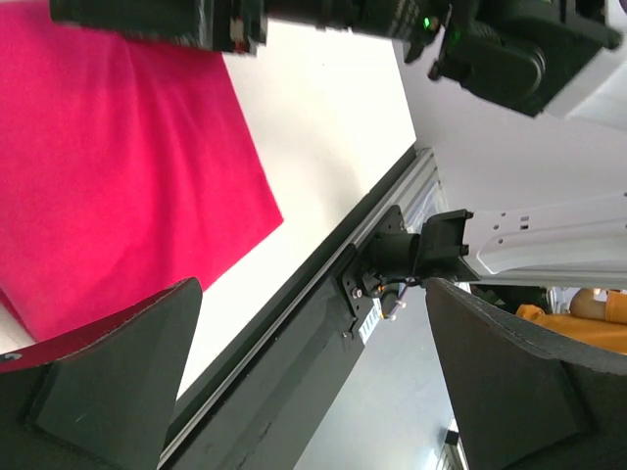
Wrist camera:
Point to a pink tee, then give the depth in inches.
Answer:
x=118, y=176, 10.2 inches
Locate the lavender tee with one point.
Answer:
Lavender tee not visible.
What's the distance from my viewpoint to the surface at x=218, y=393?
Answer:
Approx. 13.5 inches.
